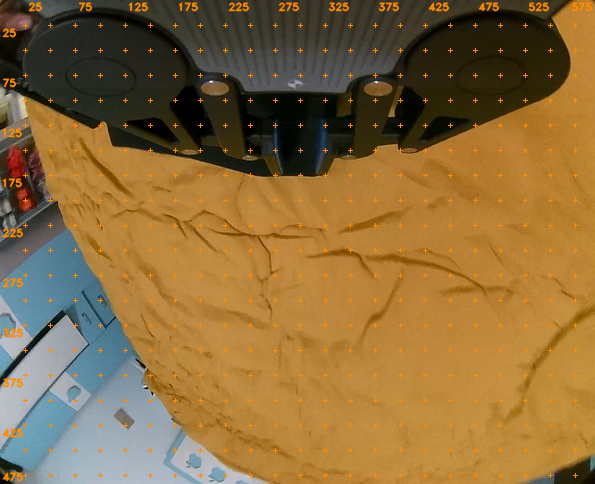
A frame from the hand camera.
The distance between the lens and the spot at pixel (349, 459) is 25.4 inches.
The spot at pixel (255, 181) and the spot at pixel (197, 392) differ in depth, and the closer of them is the spot at pixel (255, 181).
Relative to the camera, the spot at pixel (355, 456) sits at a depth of 23.9 inches.
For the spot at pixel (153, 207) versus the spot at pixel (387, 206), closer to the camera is the spot at pixel (387, 206).
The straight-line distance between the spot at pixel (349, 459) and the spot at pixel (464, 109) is 37.0 inches.
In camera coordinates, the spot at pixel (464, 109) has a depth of 2.4 inches.
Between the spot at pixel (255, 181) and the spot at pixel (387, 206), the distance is 4.3 inches.
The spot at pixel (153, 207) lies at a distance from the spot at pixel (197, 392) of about 31.1 inches.
